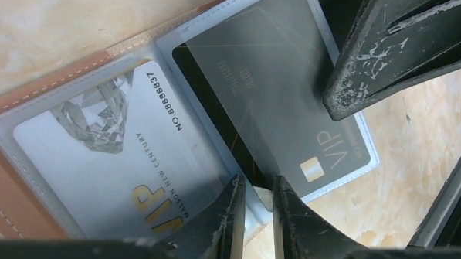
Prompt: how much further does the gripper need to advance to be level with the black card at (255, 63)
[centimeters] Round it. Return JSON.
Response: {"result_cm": 3}

